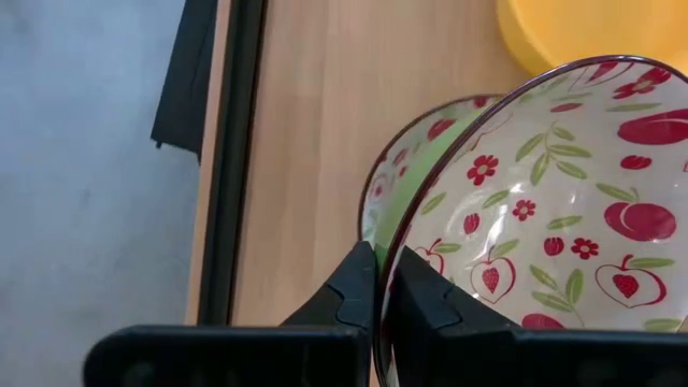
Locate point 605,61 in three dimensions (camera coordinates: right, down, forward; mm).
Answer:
(77, -40, 103)

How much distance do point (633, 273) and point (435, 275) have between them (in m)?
0.111

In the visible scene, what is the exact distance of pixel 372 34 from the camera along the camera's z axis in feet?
0.776

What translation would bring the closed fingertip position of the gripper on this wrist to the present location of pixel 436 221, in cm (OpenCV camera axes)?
(2.5, -0.9, 2.5)

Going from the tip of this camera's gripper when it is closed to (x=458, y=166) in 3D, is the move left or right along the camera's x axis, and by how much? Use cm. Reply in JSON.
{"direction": "right", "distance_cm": 3.1}

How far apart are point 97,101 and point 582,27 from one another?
125.0 cm

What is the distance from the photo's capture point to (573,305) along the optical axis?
0.144 meters

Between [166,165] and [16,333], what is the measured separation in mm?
741

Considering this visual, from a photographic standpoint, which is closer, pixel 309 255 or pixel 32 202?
pixel 309 255

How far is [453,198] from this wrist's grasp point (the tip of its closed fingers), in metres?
0.043

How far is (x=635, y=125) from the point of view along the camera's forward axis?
0.403 feet

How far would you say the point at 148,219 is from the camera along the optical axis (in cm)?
105.2

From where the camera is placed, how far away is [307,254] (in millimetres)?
260

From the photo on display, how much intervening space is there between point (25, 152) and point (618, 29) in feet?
4.735

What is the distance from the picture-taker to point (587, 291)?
0.144m

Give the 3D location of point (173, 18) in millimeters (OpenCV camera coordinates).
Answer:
(-520, -534, 1031)

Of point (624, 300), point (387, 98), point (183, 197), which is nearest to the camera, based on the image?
point (624, 300)

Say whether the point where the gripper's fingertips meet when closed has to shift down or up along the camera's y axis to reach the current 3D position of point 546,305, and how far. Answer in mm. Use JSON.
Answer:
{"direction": "down", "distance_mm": 27}

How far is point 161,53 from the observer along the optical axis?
1034mm

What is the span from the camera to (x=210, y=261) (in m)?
0.258

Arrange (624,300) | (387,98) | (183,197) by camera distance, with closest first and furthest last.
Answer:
1. (624,300)
2. (387,98)
3. (183,197)

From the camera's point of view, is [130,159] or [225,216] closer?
[225,216]

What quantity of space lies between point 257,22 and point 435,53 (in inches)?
4.89

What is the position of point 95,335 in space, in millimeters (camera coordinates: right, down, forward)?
(-793, 437, 1082)

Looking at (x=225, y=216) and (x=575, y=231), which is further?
(x=225, y=216)

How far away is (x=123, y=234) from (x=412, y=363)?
1.216 meters

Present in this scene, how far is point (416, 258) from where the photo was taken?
89mm
